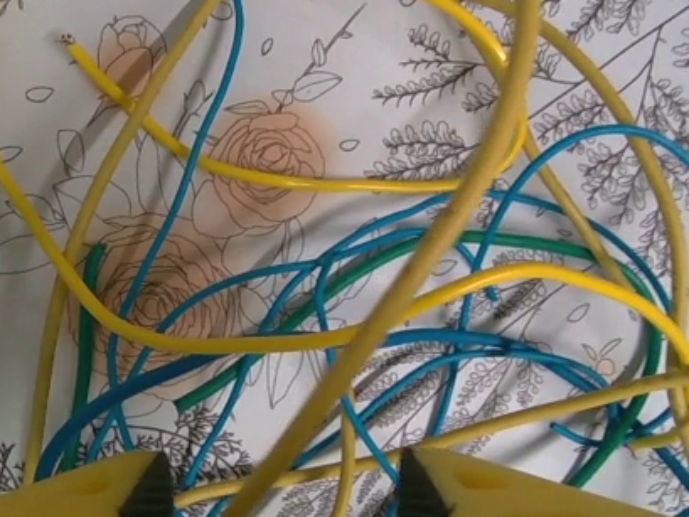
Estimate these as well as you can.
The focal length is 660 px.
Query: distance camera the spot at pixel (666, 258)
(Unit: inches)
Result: Roughly 6.8 in from the viewpoint.
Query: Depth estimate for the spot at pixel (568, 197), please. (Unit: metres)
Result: 0.163 m from the camera.
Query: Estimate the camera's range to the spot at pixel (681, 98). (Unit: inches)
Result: Roughly 6.8 in.
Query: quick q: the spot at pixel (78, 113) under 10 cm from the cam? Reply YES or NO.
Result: NO.
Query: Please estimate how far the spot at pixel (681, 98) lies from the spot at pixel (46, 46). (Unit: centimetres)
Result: Close to 15.5 cm.
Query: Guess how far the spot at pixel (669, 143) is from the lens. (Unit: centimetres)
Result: 16.8 cm or so.
